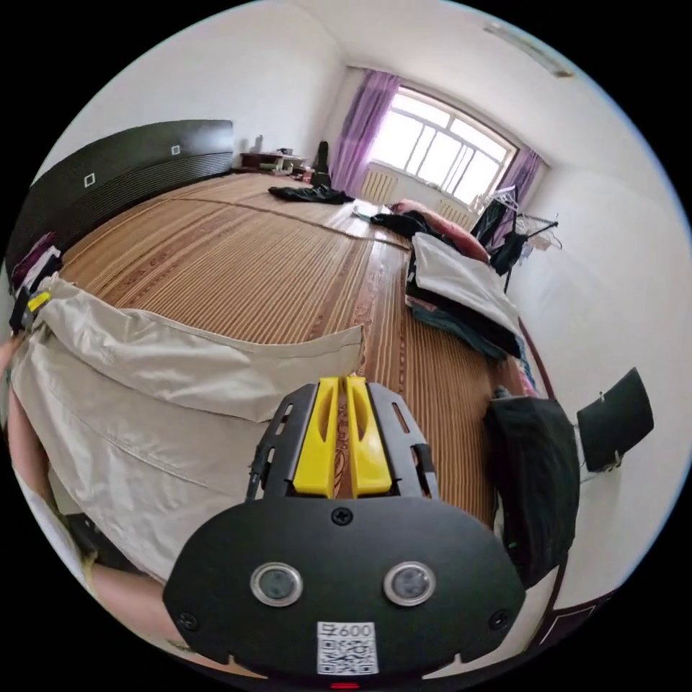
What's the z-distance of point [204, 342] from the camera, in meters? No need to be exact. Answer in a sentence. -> Point [204, 342] sits 0.39 meters from the camera.
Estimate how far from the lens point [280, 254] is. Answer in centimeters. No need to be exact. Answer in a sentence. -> Along the camera's viewing axis, point [280, 254] is 66 centimeters out.
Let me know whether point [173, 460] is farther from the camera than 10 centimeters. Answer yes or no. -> yes
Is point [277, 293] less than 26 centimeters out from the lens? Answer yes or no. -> no
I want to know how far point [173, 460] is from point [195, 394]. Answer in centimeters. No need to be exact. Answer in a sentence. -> Measured point to point, point [173, 460] and point [195, 394] are 13 centimeters apart.
